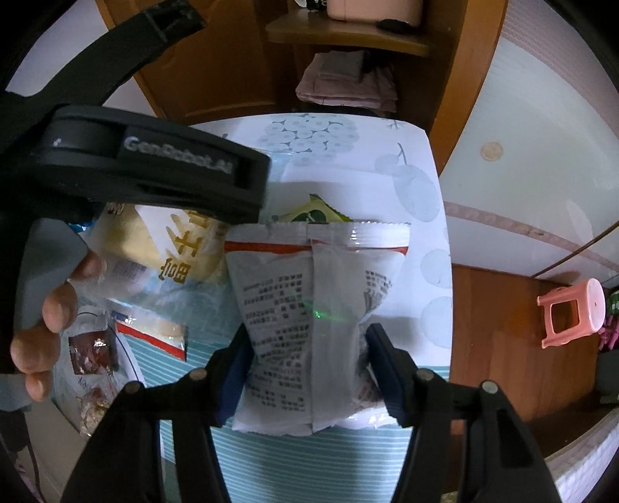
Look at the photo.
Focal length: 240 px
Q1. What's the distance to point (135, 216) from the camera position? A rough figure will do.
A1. Somewhere near 115 mm.

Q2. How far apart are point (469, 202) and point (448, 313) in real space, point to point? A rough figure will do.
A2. It's about 488 mm.

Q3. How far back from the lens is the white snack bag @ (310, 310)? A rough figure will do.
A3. Roughly 97 mm from the viewpoint.

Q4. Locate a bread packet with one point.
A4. (170, 247)

